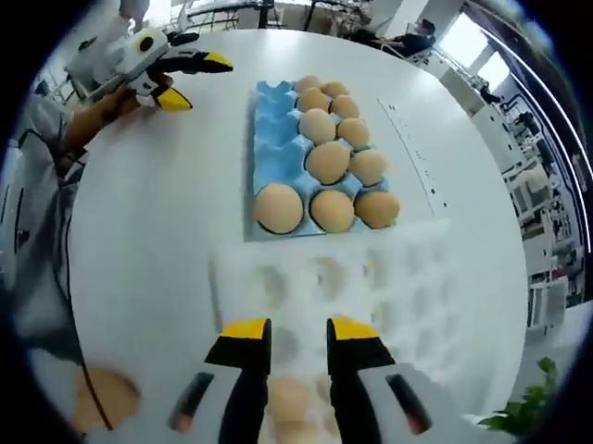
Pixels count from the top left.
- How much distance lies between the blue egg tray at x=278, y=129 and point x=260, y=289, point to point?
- 17.2 cm
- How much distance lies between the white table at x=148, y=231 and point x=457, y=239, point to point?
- 43.9 cm
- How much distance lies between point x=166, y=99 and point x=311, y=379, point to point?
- 32.8 cm
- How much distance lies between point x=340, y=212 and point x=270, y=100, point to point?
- 18.3 cm
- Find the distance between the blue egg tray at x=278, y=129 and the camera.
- 20.4 cm
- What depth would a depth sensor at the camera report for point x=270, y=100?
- 21.9 cm
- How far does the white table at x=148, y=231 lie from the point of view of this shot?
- 17.0 cm
